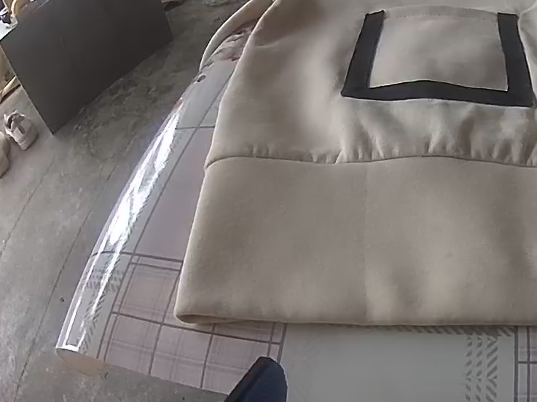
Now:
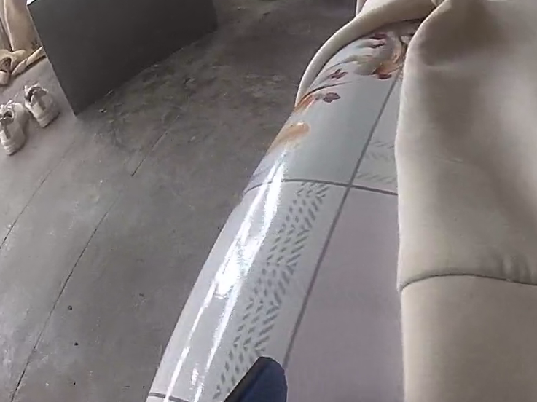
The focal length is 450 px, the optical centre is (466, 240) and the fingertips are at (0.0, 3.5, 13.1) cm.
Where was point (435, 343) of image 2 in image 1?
[208, 194]
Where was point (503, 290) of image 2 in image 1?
[250, 162]
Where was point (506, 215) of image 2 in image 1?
[271, 125]
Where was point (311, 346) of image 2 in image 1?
[161, 211]
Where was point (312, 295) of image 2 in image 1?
[166, 186]
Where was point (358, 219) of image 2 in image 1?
[199, 144]
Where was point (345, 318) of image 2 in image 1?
[181, 195]
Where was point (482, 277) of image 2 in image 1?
[240, 157]
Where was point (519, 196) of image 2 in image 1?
[292, 116]
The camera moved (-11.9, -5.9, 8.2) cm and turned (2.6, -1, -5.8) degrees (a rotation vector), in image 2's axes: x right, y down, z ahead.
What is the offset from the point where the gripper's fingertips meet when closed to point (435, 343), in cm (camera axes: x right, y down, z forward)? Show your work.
In image 1: (208, 194)
Lens distortion: too large to triangulate
Depth ~ 13.0 cm
Right of the camera = (x - centre x) * depth / focal length = (435 - 466) * 13.0 / 450 = -0.9 cm
Down from the camera = (y - centre y) * depth / focal length = (343 - 240) * 13.0 / 450 = 3.0 cm
From the fingertips = (right, down, depth) - fingertips = (-0.9, 3.0, 13.0) - (0.0, 3.5, 13.1) = (-0.9, -0.5, -0.1) cm
Between the fingers? yes
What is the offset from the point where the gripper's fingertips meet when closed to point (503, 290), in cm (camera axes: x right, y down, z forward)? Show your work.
In image 1: (250, 162)
Lens distortion: too large to triangulate
Depth ~ 14.6 cm
Right of the camera = (x - centre x) * depth / focal length = (503 - 466) * 14.6 / 450 = 1.2 cm
Down from the camera = (y - centre y) * depth / focal length = (290 - 240) * 14.6 / 450 = 1.6 cm
From the fingertips = (right, down, depth) - fingertips = (1.2, 1.6, 14.6) - (0.0, 3.5, 13.1) = (1.2, -1.9, 1.5) cm
Between the fingers? no
